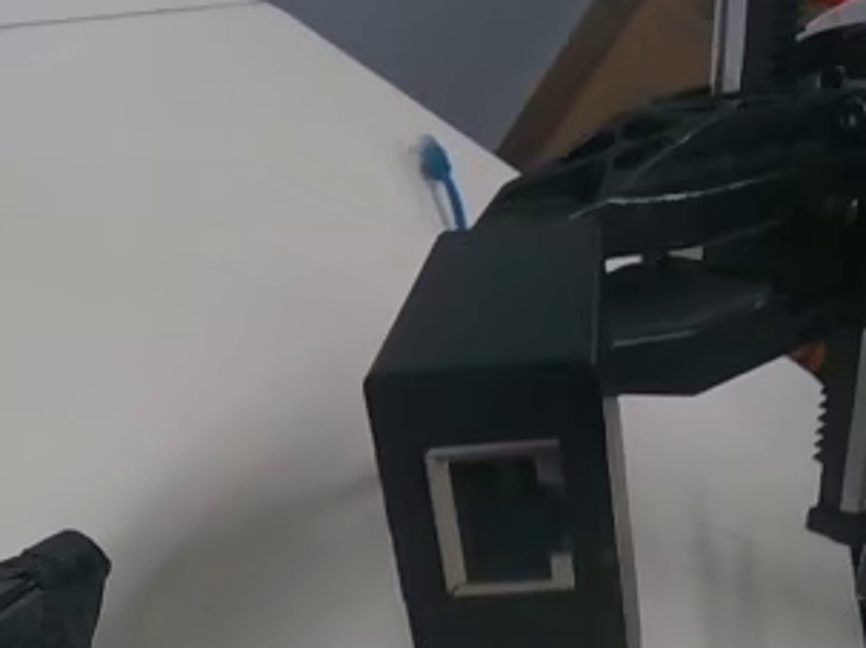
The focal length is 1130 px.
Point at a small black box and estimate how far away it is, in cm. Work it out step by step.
Location: (495, 426)
Edges: (398, 570), (623, 547)
Apparent size = √((623 - 398)² + (570 - 547)²) = 226 px
True size ≈ 2.0 cm
Depth = focal length × true size / apparent size = 1130 × 2.0 / 226 = 10.0 cm
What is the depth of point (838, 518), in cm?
19.9
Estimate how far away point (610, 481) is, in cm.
9.5
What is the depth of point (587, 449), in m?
0.094
